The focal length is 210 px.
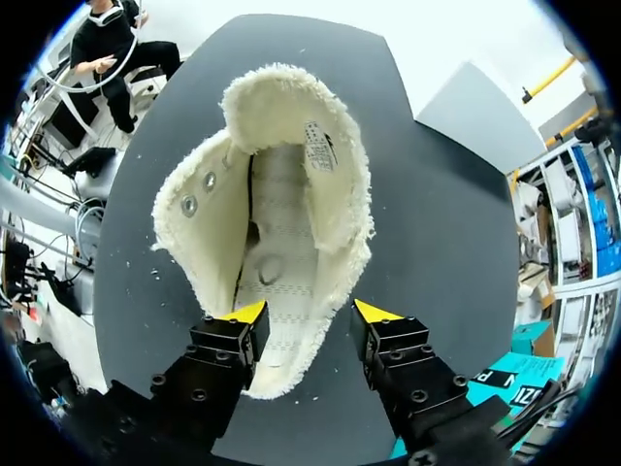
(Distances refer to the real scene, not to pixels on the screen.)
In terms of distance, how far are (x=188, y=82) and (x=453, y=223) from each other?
42.3 cm

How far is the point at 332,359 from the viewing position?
0.533 ft

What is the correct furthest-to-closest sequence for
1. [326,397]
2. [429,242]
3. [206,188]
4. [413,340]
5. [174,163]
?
[429,242]
[174,163]
[326,397]
[206,188]
[413,340]

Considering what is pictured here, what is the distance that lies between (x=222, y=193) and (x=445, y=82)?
11.33 inches

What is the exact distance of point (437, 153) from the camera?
9.64 inches

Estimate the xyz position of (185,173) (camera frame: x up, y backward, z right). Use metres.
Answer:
(0.027, -0.081, -0.059)

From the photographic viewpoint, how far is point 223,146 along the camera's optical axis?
0.097m

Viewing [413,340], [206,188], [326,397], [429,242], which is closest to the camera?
[413,340]

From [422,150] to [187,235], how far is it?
286mm

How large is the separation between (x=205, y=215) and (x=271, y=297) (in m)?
0.086

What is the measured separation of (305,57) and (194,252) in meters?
0.334

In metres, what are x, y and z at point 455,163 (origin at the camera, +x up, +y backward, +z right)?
(0.105, -0.250, 0.225)

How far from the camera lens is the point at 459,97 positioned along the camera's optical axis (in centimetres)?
17.9

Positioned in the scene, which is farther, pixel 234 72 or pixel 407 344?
pixel 234 72

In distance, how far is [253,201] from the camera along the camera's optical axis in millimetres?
173

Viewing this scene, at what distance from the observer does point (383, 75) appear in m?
0.269

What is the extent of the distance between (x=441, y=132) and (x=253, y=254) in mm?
332

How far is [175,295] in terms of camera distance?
0.149 metres

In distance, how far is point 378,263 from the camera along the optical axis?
19.1 centimetres

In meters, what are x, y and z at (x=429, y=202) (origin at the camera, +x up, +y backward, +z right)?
(0.035, -0.220, 0.145)

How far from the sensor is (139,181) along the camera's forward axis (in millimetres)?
162

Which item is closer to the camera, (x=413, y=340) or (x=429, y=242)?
(x=413, y=340)
